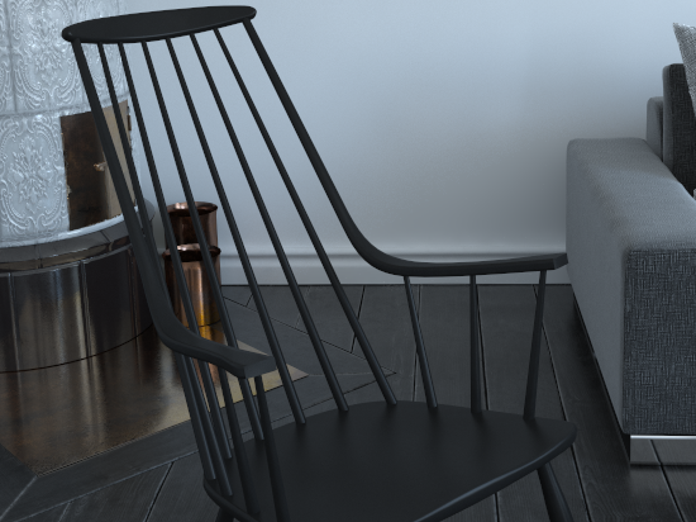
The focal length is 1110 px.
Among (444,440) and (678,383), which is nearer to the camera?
(444,440)

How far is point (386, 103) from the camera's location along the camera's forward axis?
3362mm

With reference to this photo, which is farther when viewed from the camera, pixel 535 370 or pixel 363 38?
pixel 363 38

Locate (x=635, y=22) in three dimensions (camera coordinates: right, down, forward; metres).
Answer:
(0.84, -0.70, 3.23)

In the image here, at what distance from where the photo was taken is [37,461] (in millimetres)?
2500

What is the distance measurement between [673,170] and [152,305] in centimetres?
172

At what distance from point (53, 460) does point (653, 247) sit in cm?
136

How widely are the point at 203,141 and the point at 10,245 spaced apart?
114 cm

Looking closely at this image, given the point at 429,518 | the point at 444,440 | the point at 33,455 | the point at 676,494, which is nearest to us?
the point at 429,518

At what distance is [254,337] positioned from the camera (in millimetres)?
3146

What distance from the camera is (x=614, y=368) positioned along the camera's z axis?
243cm

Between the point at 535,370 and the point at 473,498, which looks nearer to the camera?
the point at 473,498

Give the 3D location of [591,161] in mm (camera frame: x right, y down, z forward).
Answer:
(636, -262, 2930)

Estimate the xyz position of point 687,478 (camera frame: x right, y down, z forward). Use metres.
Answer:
(0.69, 0.44, 2.37)

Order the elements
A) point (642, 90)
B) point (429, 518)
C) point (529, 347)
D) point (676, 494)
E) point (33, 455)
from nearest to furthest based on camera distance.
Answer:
point (429, 518) < point (676, 494) < point (33, 455) < point (529, 347) < point (642, 90)

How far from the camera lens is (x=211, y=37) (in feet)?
11.0

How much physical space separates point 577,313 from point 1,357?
1596 mm

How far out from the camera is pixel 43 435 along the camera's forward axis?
2.62 m

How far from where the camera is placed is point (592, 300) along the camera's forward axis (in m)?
2.74

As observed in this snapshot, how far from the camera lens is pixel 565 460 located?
245 cm

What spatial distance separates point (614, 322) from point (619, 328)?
0.07m

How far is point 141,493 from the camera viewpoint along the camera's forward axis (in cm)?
236

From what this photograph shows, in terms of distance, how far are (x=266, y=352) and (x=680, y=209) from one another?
3.81ft
